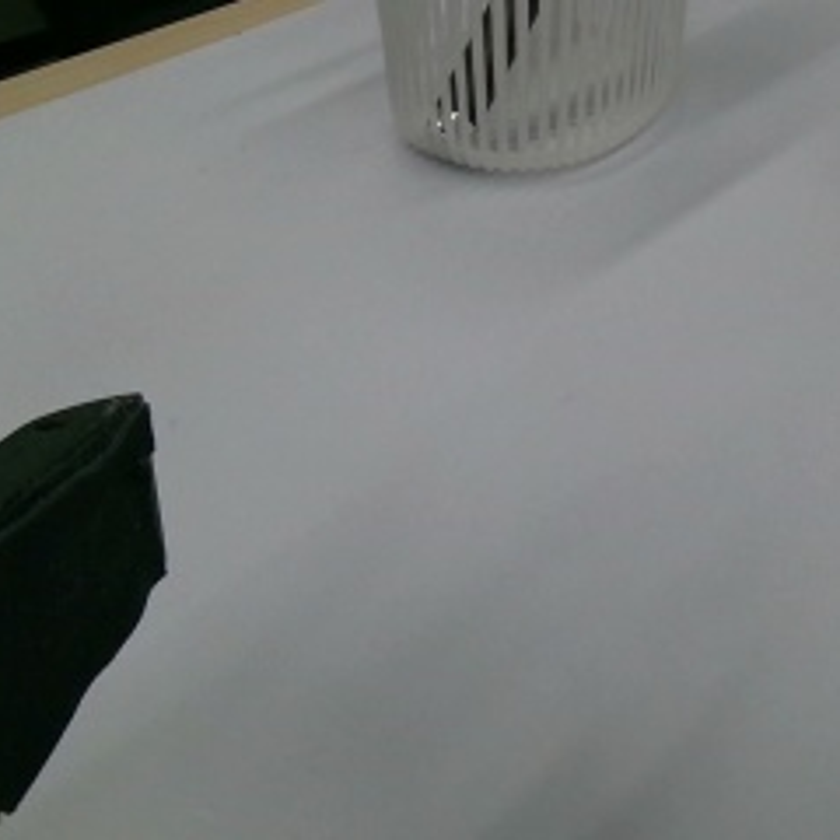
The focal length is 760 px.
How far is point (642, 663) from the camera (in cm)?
15.9
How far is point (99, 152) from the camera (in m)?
0.318
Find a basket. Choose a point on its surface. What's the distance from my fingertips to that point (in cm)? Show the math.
Where the fingertips would meet: at (548, 463), depth ≈ 11.2 cm
Basket: at (533, 78), depth ≈ 25.8 cm
Forward = object depth - fingertip depth = 25.8 - 11.2 = 14.6 cm
Right of the fingertips ≈ 0.9 cm
Down from the fingertips ≈ -12.3 cm
Total distance = √(forward² + right² + down²) = √(14.6² + 0.9² + (-12.3)²) = 19.1 cm
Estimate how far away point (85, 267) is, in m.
0.261
